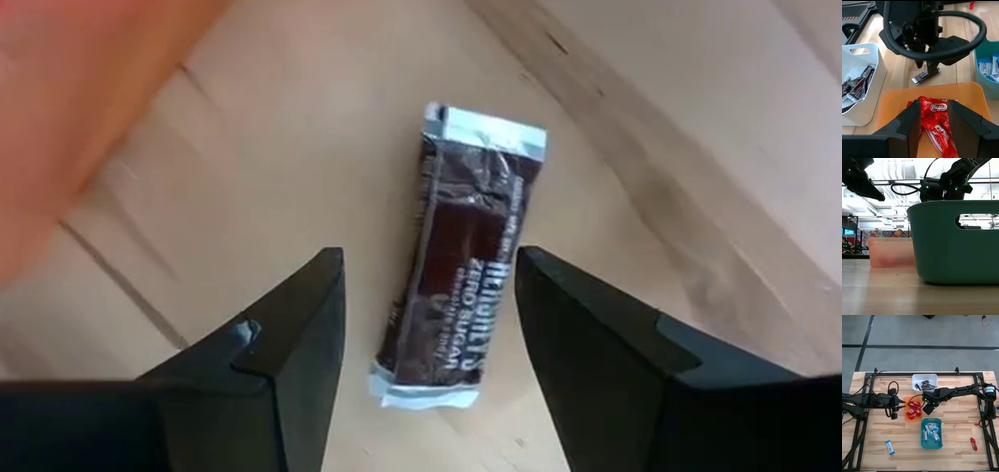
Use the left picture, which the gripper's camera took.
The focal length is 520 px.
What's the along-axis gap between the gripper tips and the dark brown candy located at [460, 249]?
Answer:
Roughly 1.5 cm
